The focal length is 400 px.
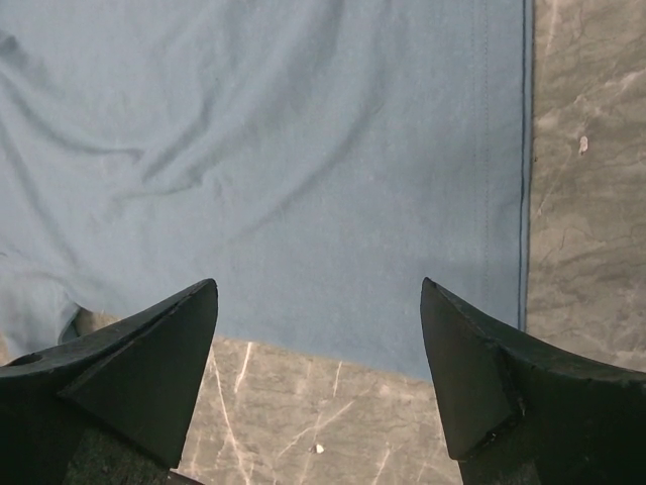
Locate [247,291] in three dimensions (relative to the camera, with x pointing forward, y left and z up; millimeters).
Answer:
(301, 63, -39)

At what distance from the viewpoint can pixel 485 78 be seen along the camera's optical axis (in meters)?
0.205

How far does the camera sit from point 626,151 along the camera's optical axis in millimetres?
183

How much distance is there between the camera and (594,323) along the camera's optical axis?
20.1 cm

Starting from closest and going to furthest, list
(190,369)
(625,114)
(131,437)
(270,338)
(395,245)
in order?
(131,437)
(190,369)
(625,114)
(395,245)
(270,338)

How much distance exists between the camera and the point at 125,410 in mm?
84

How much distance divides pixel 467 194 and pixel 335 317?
4.65 inches

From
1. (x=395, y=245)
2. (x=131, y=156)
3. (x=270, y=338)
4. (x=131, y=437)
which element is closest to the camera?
(x=131, y=437)

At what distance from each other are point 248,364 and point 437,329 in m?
0.227

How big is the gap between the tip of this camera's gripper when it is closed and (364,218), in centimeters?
10.7

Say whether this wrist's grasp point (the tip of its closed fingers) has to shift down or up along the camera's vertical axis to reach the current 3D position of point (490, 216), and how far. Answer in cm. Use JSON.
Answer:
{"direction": "up", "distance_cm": 3.1}

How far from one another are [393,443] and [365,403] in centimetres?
3.1

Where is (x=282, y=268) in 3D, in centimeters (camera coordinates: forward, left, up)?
(28.3, 3.5, -2.0)

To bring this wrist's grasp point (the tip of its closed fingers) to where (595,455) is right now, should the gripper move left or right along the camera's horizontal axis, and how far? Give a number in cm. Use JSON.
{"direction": "right", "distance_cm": 4.2}

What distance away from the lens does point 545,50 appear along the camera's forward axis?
0.191 metres

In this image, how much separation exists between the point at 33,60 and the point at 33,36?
0.067 ft

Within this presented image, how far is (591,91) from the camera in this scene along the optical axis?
185 mm

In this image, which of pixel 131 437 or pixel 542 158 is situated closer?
pixel 131 437

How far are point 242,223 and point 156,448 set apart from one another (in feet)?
0.676

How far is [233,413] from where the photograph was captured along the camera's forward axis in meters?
0.332

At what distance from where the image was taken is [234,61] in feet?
0.895

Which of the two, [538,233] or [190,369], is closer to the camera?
[190,369]

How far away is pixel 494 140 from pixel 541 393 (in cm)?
17.3

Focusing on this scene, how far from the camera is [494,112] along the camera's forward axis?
20.5 cm

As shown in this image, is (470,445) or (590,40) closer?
(470,445)

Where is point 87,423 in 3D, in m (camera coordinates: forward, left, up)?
(0.071, 0.044, -0.033)

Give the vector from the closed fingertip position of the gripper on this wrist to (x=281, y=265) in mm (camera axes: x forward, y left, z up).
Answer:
(134, 30, 1)
